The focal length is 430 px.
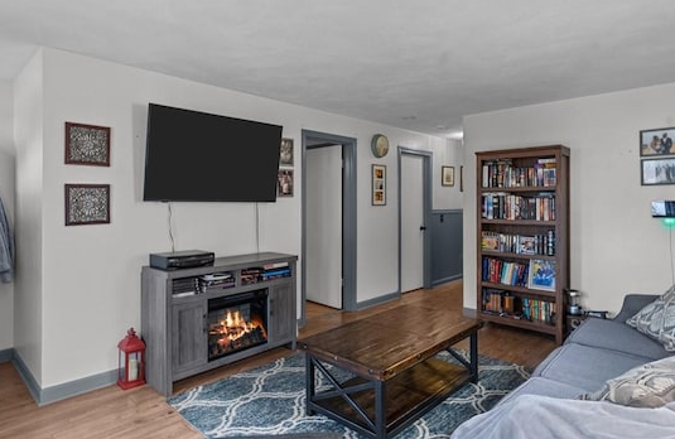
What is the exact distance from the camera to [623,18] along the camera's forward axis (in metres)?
2.44

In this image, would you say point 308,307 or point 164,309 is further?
point 308,307

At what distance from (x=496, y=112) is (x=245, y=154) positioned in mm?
2816

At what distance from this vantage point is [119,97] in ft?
10.0

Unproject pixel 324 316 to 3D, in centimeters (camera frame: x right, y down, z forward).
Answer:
(-16, 113, 499)

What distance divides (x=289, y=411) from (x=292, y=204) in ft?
7.17

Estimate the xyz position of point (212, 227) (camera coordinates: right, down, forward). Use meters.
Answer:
(-1.09, 0.07, 3.65)

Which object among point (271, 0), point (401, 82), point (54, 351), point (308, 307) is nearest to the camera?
point (271, 0)

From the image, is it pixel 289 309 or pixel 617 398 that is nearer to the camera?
pixel 617 398

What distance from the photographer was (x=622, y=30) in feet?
8.58

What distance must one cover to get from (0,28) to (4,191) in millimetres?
1521

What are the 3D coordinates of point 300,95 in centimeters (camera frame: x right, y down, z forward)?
(-35, -116, 396)

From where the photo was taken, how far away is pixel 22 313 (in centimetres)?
322

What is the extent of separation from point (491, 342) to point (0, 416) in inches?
150

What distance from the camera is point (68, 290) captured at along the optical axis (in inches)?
111

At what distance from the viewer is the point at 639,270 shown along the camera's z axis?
156 inches

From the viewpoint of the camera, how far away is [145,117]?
10.5 ft

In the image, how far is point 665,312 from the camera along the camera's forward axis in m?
2.74

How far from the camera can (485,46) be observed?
2813mm

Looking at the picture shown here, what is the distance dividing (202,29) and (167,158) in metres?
1.06

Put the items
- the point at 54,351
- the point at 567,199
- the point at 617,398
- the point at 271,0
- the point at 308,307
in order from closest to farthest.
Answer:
the point at 617,398 < the point at 271,0 < the point at 54,351 < the point at 567,199 < the point at 308,307

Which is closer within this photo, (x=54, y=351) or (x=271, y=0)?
(x=271, y=0)

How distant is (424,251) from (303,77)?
369cm
